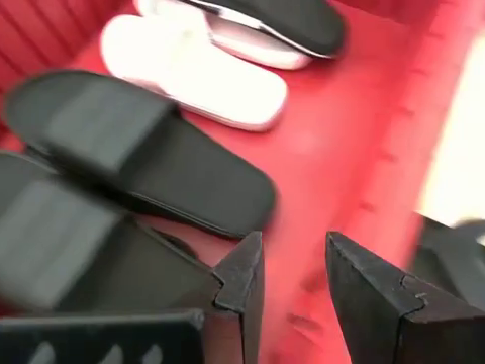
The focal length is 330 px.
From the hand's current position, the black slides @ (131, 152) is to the left.
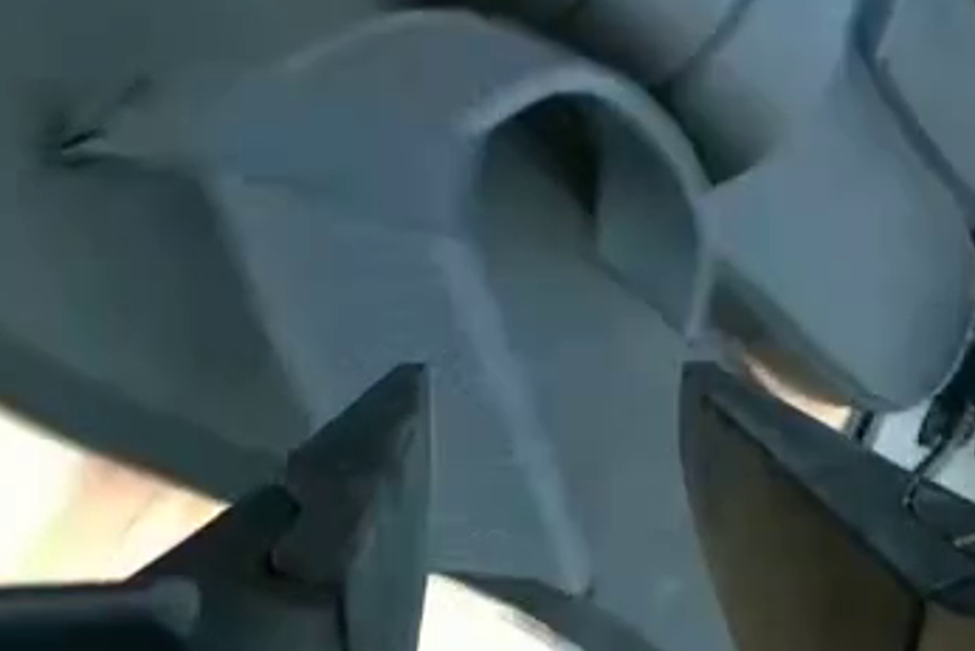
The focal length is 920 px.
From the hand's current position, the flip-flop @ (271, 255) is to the left.
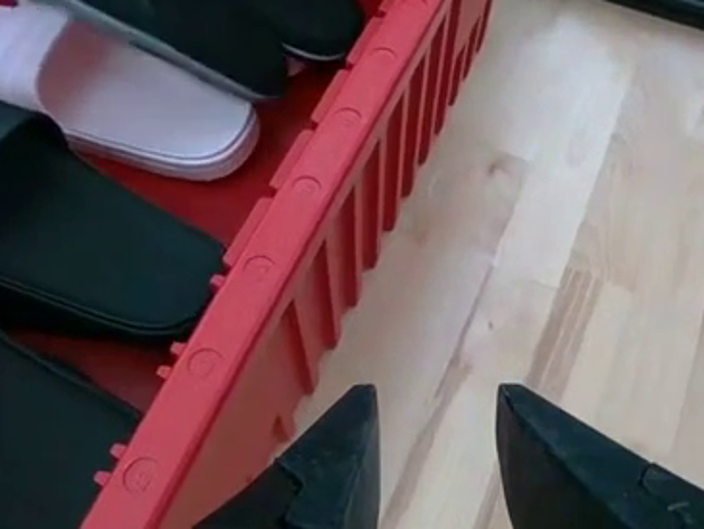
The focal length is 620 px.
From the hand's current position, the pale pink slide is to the left.
